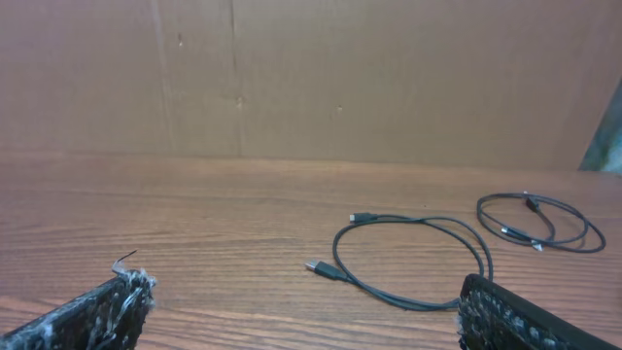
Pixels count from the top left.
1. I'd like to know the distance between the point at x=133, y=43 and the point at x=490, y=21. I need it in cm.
approximately 63 cm
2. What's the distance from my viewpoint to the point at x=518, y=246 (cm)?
approximately 40 cm
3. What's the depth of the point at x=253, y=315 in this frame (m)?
approximately 0.30 m
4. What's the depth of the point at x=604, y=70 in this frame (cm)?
approximately 54 cm
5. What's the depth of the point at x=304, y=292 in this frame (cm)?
approximately 33 cm
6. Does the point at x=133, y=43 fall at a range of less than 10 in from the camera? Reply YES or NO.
NO
